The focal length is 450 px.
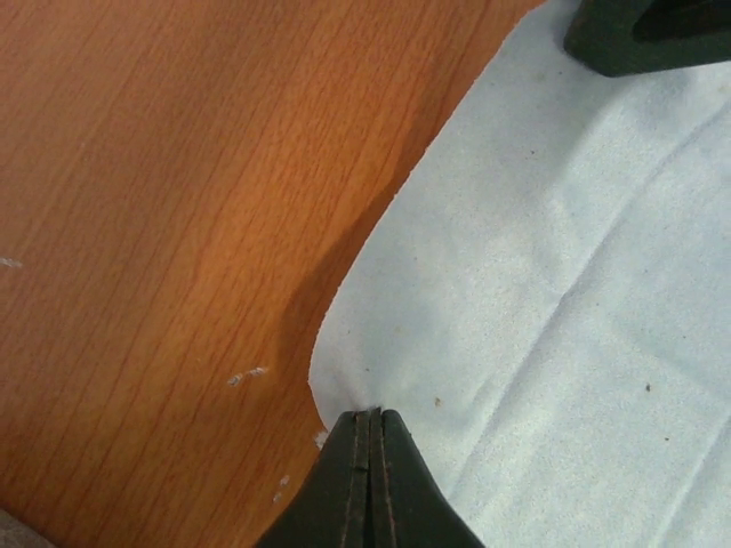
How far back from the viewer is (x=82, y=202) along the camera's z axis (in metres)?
0.122

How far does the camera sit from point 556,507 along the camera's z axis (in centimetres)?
10.9

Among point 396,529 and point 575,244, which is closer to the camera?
point 396,529

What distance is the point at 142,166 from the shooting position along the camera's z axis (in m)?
0.123

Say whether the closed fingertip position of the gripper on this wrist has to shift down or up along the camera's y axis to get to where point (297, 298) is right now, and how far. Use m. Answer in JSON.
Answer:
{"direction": "up", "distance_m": 0.029}

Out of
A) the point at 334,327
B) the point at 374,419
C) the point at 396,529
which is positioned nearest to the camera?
the point at 396,529

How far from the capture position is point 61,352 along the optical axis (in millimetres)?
116

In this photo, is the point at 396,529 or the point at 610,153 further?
the point at 610,153

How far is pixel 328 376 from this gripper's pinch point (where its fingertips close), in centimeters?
2.2

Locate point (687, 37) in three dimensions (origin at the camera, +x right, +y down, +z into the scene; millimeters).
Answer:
(59, -43, 80)

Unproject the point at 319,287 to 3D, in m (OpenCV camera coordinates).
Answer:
(-0.011, 0.003, 0.117)

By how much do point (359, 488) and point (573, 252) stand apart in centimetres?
8.1

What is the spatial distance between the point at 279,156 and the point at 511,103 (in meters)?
0.064

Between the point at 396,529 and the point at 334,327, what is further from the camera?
the point at 334,327

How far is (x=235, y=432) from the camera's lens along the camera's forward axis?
0.369 feet

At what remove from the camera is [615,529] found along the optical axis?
0.108 m

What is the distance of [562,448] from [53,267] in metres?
0.141

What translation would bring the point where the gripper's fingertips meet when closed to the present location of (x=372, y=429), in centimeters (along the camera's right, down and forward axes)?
(0.1, -0.5, -0.8)

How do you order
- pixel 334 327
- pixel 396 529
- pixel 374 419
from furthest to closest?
pixel 334 327 > pixel 374 419 > pixel 396 529

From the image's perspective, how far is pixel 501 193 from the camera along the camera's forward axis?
11.6cm

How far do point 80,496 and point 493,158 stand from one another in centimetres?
13.6

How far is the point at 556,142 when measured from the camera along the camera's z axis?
117 mm

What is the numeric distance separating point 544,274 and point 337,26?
90 millimetres

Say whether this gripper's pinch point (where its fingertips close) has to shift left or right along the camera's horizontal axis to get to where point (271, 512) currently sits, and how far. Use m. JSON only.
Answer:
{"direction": "left", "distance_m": 0.024}

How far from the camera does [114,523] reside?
0.361ft

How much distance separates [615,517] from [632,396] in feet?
0.098

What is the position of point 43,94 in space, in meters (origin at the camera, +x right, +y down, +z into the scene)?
(-0.091, -0.052, 0.126)
